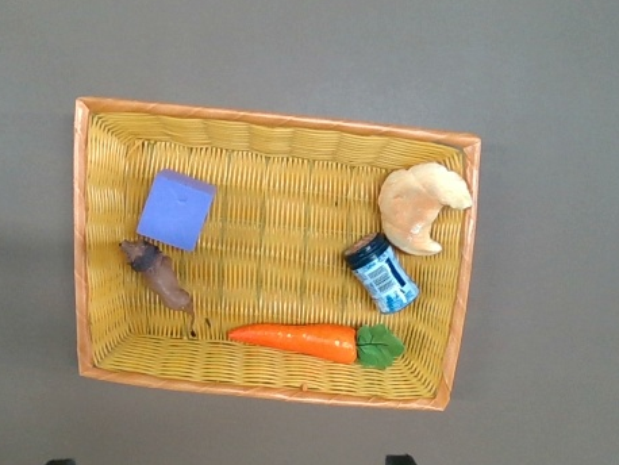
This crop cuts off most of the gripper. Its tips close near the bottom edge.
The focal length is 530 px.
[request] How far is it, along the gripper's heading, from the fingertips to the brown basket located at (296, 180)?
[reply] 41.8 cm
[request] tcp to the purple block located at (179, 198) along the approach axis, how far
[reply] 35.2 cm
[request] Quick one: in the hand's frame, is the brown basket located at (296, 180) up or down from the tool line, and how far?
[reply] 11.3 cm up
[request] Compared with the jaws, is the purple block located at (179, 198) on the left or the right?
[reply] left
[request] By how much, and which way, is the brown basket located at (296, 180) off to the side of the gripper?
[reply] 4.6 cm to the right
